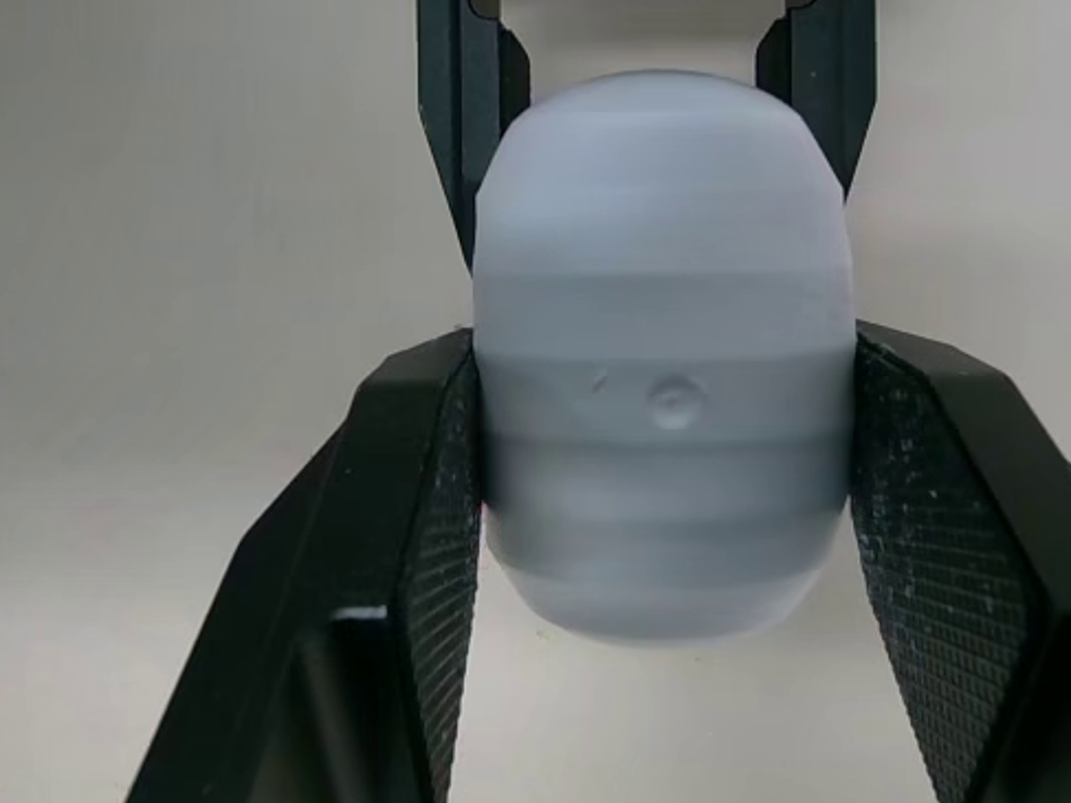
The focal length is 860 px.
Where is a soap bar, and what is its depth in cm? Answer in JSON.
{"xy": [667, 315], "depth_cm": 8.4}
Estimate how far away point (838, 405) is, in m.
0.089
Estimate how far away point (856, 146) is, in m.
0.128
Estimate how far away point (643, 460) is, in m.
0.085
